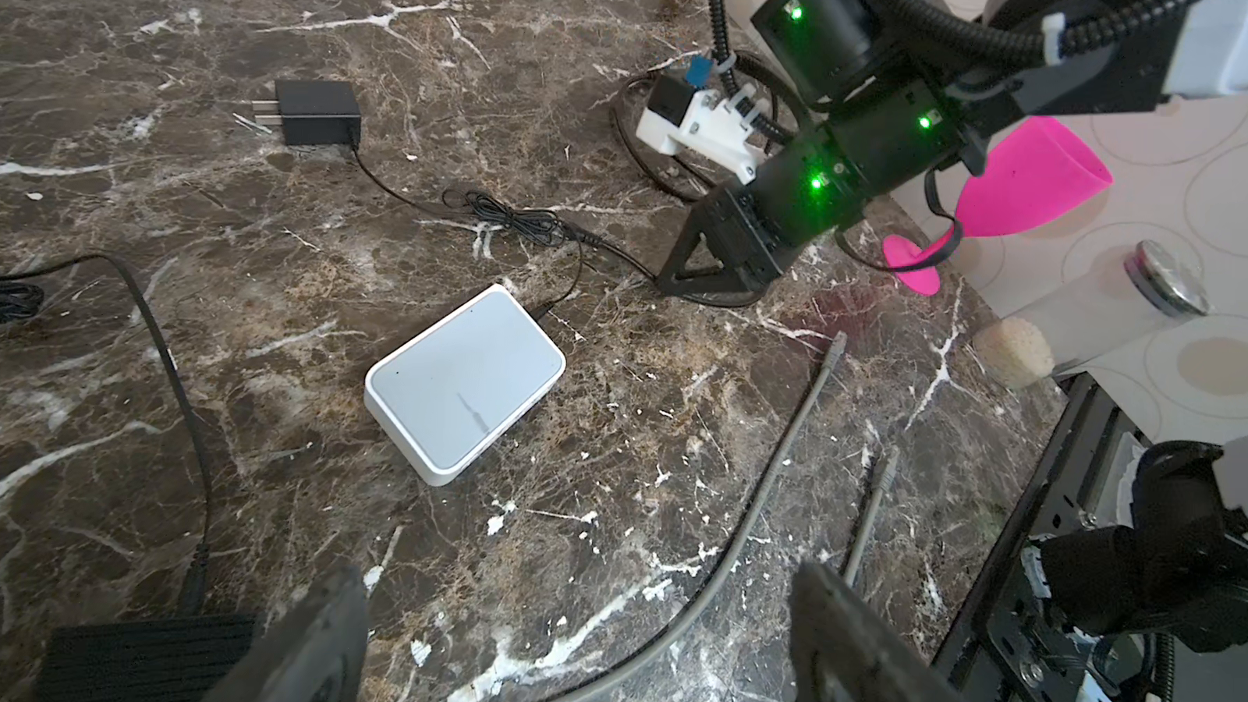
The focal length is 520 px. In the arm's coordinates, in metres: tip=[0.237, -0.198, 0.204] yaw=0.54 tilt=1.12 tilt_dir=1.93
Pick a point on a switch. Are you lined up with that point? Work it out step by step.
Switch: at (466, 380)
Spot straight below the gripper: (422, 663)
Gap right in the image ≈ 0.001 m
Gap up in the image ≈ 0.126 m
Image right, in the arm's axes = (cos(yaw), sin(yaw)) = (cos(0.54), sin(0.54)) = (0.858, 0.514)
Image up, in the arm's axes = (-sin(yaw), cos(yaw)) = (-0.514, 0.858)
Move = gap right × image right + gap up × image up = 0.001 × (0.858, 0.514) + 0.126 × (-0.514, 0.858) = (-0.064, 0.109) m
Goal = tip + move = (0.237, -0.198) + (-0.064, 0.109) = (0.173, -0.089) m
Length of the move = √((-0.064)² + 0.109²) = 0.126 m
Lined up (within 0.02 m)? 0.126 ≥ 0.02, so no
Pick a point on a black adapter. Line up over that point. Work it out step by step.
Black adapter: at (315, 108)
Spot straight below the gripper: (422, 663)
Gap right in the image ≈ -0.122 m
Gap up in the image ≈ 0.287 m
Image right, in the arm's axes = (cos(yaw), sin(yaw)) = (cos(0.54), sin(0.54)) = (0.858, 0.514)
Image up, in the arm's axes = (-sin(yaw), cos(yaw)) = (-0.514, 0.858)
Move = gap right × image right + gap up × image up = -0.122 × (0.858, 0.514) + 0.287 × (-0.514, 0.858) = (-0.252, 0.184) m
Goal = tip + move = (0.237, -0.198) + (-0.252, 0.184) = (-0.015, -0.014) m
Length of the move = √((-0.252)² + 0.184²) = 0.312 m
Already lined up (within 0.02 m)? 0.312 ≥ 0.02, so no
